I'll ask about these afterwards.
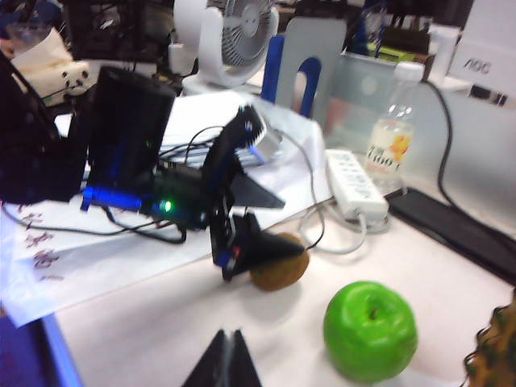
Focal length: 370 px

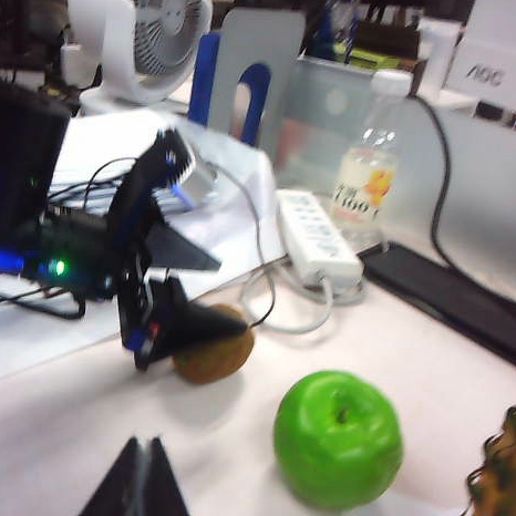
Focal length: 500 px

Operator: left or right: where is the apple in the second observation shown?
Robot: Right
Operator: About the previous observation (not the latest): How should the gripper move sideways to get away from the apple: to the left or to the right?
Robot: Left
